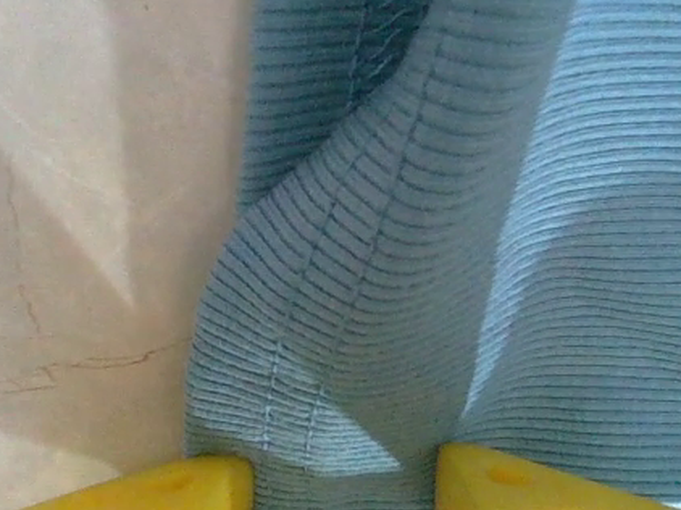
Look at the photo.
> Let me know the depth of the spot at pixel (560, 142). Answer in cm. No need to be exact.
approximately 7 cm
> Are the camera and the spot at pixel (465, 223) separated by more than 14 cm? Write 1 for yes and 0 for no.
0
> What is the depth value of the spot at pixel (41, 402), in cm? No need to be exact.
approximately 8 cm
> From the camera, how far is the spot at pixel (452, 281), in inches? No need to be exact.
approximately 3 in
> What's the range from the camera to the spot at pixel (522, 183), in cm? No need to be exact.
approximately 7 cm
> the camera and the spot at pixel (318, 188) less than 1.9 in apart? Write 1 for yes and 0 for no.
0
